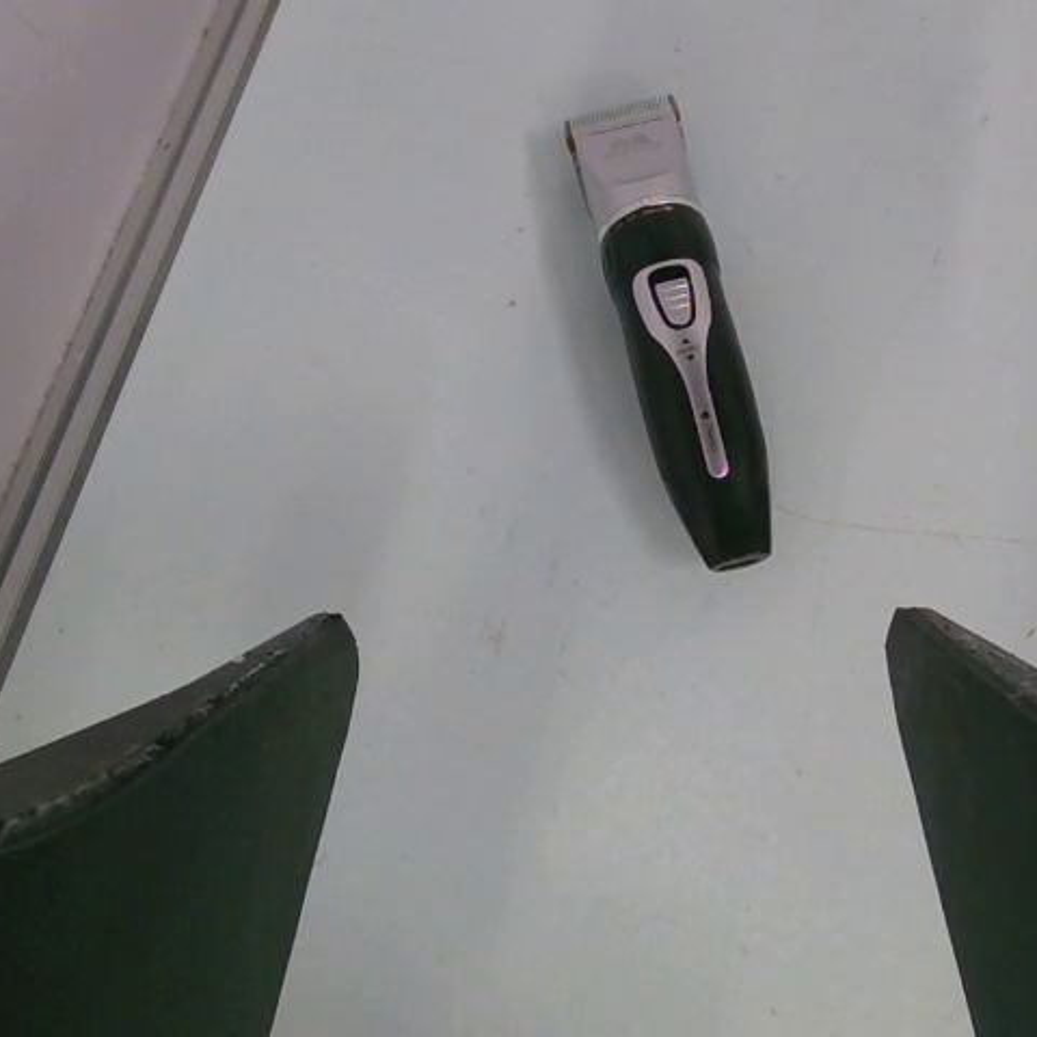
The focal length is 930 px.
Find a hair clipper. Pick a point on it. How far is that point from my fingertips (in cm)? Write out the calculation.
Where the fingertips would meet: pixel (618, 639), depth: about 14.9 cm
Hair clipper: pixel (625, 141), depth: about 34.0 cm
Forward = object depth - fingertip depth = 34.0 - 14.9 = 19.1 cm
Right of the fingertips: about 0.0 cm
Down from the fingertips: about -15.8 cm
Straight-line distance = sqrt(forward^2 + right^2 + down^2) = sqrt(19.1^2 + 0.0^2 + (-15.8)^2) = 24.8 cm
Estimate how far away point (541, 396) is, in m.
0.345
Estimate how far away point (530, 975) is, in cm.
28.8
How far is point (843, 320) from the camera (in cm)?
34.4
